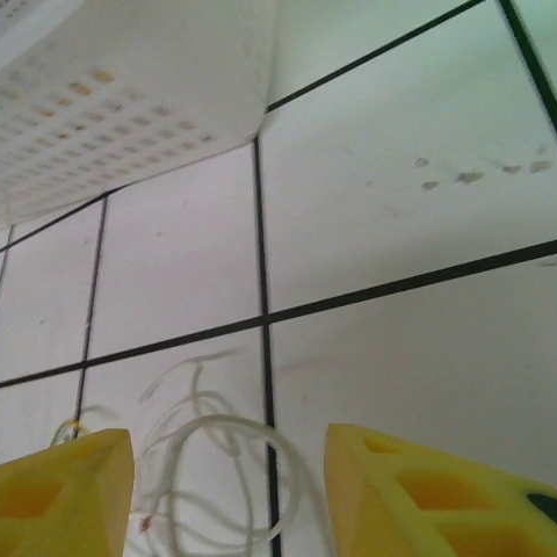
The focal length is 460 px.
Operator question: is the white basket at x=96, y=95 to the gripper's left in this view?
Yes

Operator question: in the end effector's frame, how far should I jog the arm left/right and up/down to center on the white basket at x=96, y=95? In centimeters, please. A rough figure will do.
4 cm to the left, 6 cm up

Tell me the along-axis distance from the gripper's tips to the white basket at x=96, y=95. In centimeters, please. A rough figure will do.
10 cm

